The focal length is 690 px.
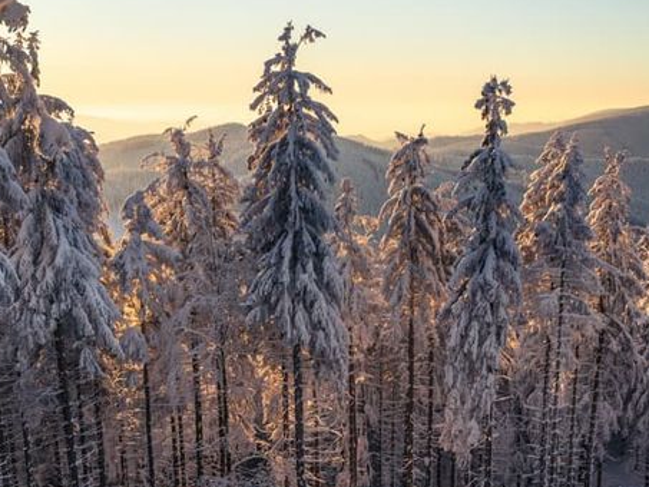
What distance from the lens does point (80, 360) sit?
889 inches

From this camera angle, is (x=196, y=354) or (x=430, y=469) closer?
(x=196, y=354)

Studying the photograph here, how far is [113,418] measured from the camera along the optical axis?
30200mm

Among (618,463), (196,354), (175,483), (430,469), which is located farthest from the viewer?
(618,463)

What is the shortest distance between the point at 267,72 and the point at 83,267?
7.97 m

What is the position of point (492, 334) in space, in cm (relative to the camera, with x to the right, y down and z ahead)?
(612, 335, 2461)

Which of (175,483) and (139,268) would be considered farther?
(175,483)

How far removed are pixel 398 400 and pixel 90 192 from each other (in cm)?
2510

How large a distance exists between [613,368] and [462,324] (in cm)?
1824

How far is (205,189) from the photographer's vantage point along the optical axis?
25.7 m

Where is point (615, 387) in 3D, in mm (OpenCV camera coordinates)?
(17112, 8504, 39212)

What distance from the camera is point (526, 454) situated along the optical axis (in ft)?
141

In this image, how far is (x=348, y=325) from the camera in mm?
31330

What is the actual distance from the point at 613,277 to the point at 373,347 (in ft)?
44.3

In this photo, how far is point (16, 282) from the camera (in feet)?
52.9

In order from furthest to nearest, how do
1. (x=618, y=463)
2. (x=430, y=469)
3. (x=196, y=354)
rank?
(x=618, y=463) → (x=430, y=469) → (x=196, y=354)

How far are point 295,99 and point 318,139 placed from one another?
1405 millimetres

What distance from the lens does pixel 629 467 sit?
46.8m

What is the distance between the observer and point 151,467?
1041 inches

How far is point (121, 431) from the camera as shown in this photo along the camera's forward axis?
31490 millimetres

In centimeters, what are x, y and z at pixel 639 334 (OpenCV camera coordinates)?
(1876, 547, 3994)

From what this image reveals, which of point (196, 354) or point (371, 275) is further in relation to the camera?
point (371, 275)

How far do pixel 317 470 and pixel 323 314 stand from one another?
2014 centimetres
